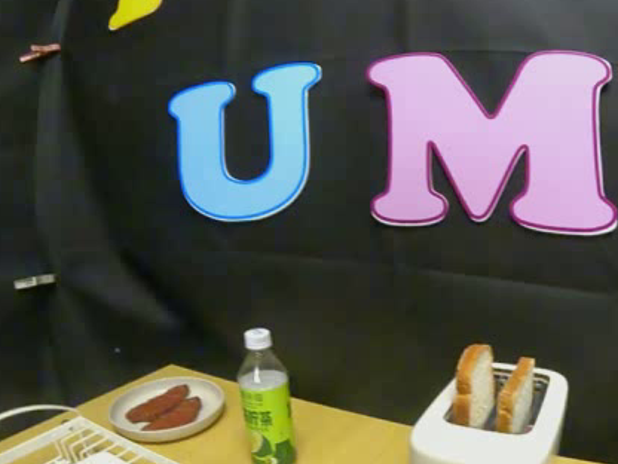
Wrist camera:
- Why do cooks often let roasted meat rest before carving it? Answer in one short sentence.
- Resting helps the meat keep more of its juices when it is cut.
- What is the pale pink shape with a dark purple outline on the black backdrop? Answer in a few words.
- A letter M
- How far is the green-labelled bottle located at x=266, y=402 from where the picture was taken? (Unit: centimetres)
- The camera is separated from the green-labelled bottle located at x=266, y=402 by 50.8 cm.
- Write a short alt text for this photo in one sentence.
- A table with food, a drink and a toaster stands in front of a black backdrop with colourful letters.
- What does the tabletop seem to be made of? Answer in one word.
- Wood
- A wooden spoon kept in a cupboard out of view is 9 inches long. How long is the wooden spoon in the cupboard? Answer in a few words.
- 9 inches
